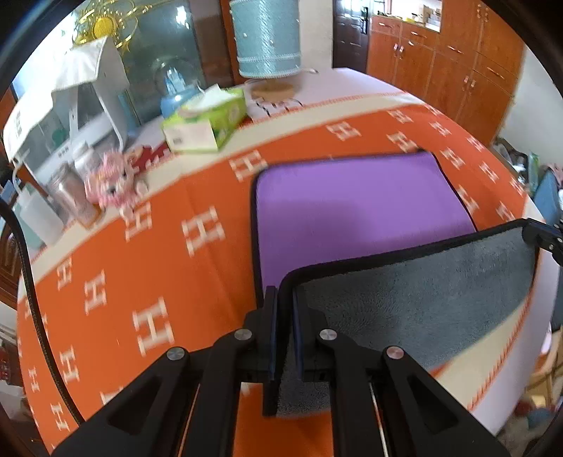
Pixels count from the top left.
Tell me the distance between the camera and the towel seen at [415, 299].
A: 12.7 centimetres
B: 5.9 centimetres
A
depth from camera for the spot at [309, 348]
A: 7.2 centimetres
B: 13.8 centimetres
A
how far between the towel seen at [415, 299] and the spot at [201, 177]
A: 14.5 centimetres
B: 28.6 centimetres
B
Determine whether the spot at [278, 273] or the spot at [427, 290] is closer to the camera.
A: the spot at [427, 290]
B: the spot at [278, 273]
A
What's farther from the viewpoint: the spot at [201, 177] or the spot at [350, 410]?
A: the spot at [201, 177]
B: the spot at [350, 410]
A
